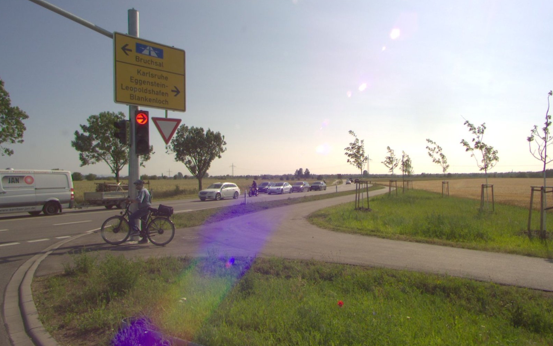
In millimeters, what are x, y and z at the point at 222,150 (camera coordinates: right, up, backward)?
(-8435, 3298, -53416)

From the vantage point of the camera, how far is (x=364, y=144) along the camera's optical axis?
849 inches

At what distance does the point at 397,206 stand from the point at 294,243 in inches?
681

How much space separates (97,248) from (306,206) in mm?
17201

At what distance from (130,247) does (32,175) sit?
39.8 feet

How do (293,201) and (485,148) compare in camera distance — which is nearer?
(485,148)

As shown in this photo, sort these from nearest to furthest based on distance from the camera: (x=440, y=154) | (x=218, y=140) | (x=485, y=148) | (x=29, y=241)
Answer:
(x=29, y=241), (x=485, y=148), (x=440, y=154), (x=218, y=140)

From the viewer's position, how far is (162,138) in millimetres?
9999

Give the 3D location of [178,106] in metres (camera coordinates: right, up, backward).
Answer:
(-2.85, 1.84, -9.88)

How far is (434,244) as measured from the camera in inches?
403

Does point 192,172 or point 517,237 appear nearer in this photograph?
point 517,237

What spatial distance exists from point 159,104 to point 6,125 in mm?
26569

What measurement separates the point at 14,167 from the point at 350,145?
60.7 ft

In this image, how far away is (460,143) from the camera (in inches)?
886

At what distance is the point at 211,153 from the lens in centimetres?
4825

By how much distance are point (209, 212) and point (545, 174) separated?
1421 cm

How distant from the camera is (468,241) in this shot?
406 inches

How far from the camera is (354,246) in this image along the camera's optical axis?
9.47m

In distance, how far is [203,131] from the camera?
4869cm

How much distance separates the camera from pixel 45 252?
293 inches

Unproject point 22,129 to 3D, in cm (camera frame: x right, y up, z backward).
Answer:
(-2114, 349, -2828)

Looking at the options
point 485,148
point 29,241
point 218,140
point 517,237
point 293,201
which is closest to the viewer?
point 29,241

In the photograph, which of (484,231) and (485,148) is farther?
(485,148)
